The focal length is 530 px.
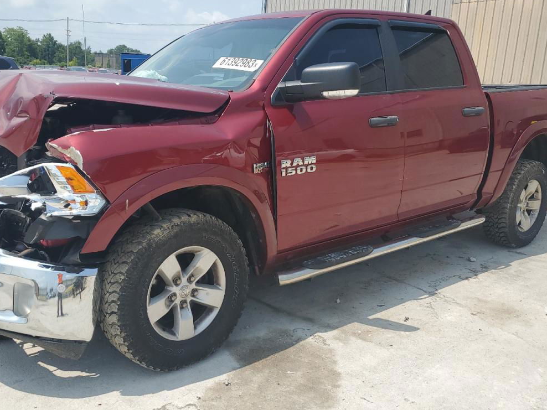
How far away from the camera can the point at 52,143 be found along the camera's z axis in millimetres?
2306

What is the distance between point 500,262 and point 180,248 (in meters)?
3.28

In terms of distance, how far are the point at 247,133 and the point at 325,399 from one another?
140 cm

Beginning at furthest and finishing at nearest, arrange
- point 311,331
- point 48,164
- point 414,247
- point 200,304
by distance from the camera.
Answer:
point 414,247, point 311,331, point 200,304, point 48,164

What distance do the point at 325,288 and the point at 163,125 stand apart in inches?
77.6

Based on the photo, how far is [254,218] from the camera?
2.93 metres

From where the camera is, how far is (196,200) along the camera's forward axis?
2.99 meters

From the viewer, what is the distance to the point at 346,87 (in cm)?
281

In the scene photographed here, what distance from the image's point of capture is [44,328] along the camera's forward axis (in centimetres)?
233

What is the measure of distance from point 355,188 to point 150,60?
1885 mm

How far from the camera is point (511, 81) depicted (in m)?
13.5

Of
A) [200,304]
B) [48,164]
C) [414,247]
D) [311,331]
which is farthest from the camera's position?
[414,247]

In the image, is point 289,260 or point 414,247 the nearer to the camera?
point 289,260

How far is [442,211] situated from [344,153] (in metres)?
1.40

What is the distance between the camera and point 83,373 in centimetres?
273

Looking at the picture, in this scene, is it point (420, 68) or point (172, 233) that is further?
point (420, 68)

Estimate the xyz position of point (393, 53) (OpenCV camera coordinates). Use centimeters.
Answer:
(84, -106, 369)

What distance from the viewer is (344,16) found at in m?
3.45

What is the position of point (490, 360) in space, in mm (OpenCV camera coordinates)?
(1228, 882, 3083)

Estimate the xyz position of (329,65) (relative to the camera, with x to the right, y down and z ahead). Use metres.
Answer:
(0.30, -0.75, 2.83)

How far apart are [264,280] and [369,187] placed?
1184mm

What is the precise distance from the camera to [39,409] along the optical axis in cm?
242

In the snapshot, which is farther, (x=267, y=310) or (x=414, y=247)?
(x=414, y=247)
